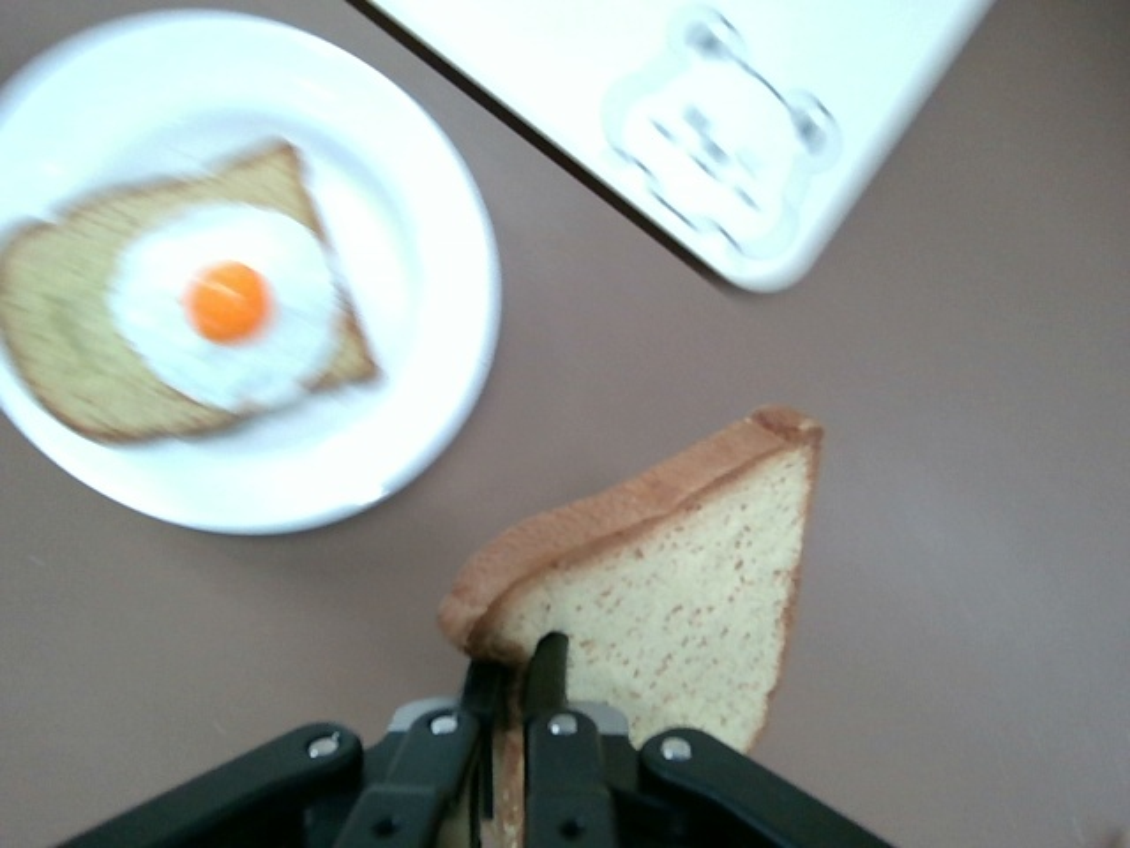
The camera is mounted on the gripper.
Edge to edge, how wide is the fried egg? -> around 9.2 cm
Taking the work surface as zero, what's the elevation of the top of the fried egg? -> around 5.4 cm
